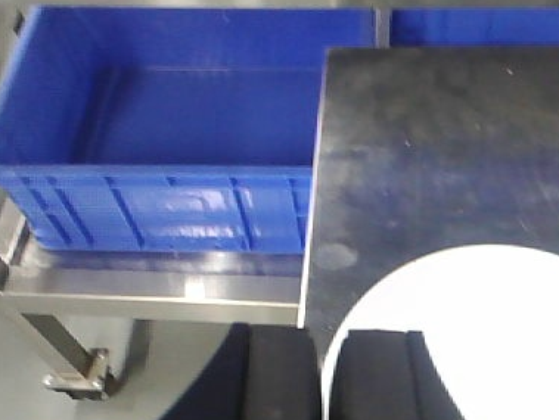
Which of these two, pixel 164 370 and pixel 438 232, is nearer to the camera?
pixel 438 232

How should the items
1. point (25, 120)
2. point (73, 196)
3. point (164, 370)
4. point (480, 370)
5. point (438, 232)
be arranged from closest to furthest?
1. point (480, 370)
2. point (438, 232)
3. point (73, 196)
4. point (25, 120)
5. point (164, 370)

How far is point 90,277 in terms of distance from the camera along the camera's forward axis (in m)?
0.918

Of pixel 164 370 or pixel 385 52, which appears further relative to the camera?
pixel 164 370

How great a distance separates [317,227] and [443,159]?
0.297ft

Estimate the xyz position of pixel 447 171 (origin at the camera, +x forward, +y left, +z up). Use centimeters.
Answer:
(44.8, -10.3, 2.3)

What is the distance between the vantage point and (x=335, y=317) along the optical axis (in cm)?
40.4

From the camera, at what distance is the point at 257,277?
0.888 metres

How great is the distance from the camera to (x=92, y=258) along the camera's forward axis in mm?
935

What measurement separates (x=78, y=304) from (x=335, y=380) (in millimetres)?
861

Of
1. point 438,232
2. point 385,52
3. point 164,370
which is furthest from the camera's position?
point 164,370

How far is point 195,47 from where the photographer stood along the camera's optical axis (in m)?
1.067

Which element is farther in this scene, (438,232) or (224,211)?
(224,211)

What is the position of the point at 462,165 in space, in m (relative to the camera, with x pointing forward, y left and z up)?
(0.449, -0.113, 0.027)

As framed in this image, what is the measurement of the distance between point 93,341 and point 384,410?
1321 millimetres

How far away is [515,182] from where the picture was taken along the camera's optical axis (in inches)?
17.22

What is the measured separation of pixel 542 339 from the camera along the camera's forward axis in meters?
0.376

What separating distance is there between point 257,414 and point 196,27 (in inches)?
38.86

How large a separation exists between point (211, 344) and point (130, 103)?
46.9cm

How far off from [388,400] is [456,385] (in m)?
0.288

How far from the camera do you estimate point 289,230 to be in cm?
86.2

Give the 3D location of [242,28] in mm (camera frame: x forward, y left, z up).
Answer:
(1027, 50, 252)

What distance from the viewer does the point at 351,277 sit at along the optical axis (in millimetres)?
417
